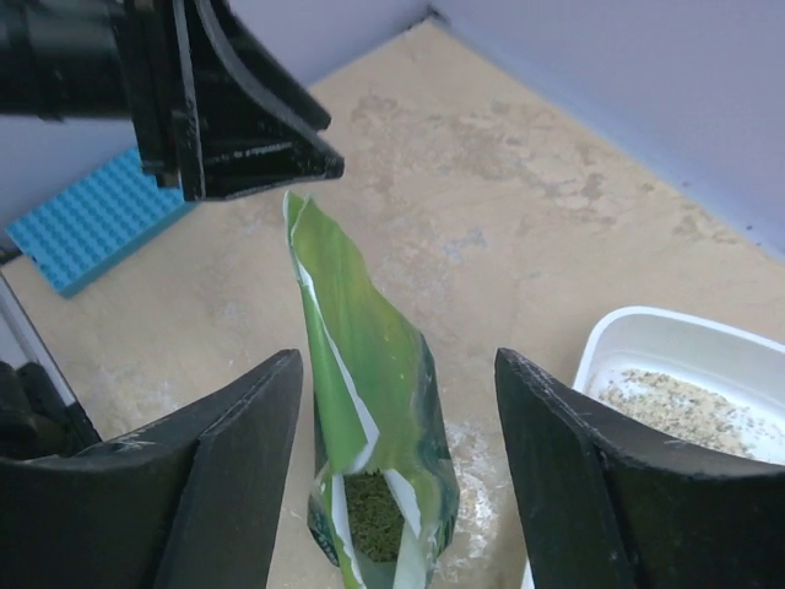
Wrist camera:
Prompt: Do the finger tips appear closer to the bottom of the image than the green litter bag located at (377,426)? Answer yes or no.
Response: no

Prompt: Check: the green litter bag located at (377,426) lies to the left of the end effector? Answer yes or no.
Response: yes

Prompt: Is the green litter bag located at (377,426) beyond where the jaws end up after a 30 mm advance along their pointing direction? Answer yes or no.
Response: no

